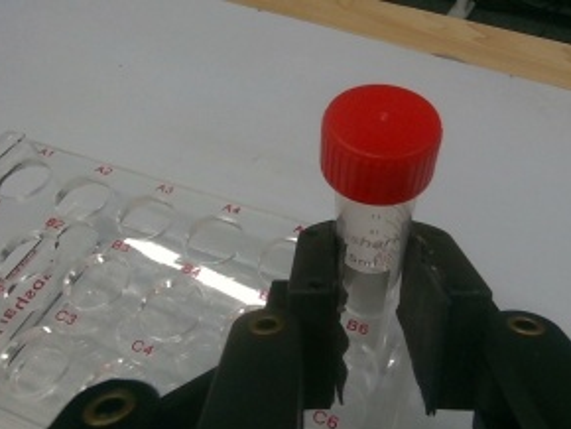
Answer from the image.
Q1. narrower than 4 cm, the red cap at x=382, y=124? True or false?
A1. true

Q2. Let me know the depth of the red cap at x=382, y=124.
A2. The red cap at x=382, y=124 appears at a camera distance of 5.9 cm.

